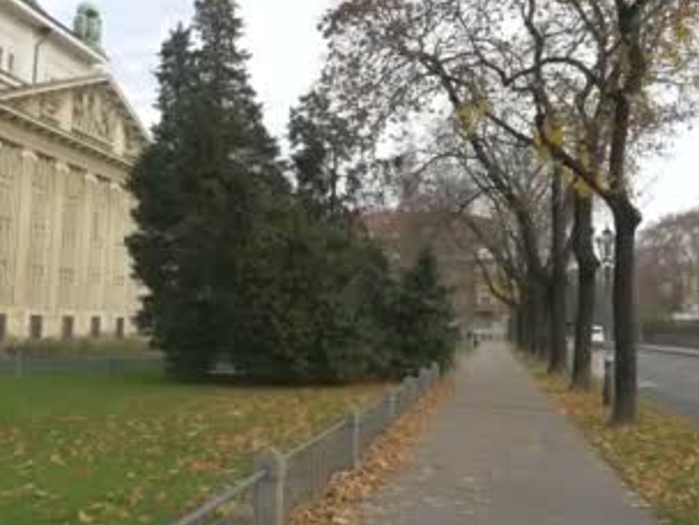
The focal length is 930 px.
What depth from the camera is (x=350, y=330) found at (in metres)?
28.4

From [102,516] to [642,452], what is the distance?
7.61m

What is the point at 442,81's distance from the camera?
2068 cm

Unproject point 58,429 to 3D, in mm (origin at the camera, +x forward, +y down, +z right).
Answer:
(16196, 2789, -4821)

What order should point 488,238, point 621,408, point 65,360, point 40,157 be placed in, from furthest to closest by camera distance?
point 40,157 → point 488,238 → point 65,360 → point 621,408

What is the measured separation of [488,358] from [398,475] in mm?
42533

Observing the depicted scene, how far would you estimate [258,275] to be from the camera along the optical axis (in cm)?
2839

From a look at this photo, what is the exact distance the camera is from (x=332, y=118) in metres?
21.7

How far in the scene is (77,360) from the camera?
40144 millimetres

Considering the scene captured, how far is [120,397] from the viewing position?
924 inches

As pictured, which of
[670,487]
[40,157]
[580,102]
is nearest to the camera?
[670,487]

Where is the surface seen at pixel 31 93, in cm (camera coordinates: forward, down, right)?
(5745, -1005, -1872)

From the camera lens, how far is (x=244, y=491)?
272 inches

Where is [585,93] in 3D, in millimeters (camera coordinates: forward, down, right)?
(20191, -3774, 5251)

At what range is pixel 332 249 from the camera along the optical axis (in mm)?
29500

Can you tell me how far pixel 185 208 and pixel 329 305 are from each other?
7411mm

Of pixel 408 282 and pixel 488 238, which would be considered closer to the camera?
pixel 408 282

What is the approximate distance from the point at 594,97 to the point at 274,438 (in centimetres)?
1236

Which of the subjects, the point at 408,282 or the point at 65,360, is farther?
the point at 65,360

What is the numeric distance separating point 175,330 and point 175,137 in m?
8.97

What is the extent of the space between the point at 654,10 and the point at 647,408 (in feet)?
29.1

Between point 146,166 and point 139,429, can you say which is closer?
point 139,429

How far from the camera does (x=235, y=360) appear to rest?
1139 inches
